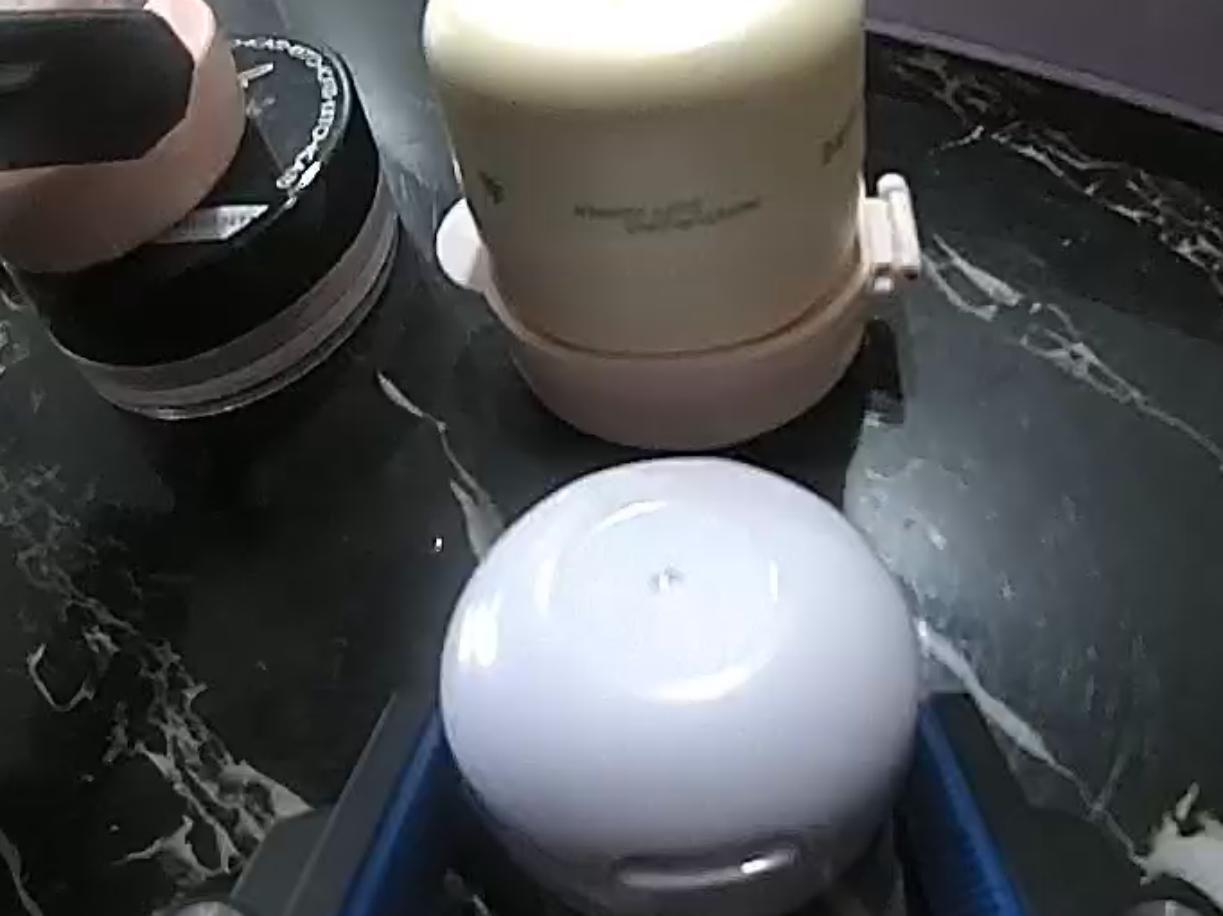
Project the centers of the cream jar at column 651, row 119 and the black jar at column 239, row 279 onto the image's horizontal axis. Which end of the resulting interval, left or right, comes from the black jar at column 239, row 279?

left

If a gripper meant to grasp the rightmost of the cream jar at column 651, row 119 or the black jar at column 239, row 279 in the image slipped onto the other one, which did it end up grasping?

the black jar

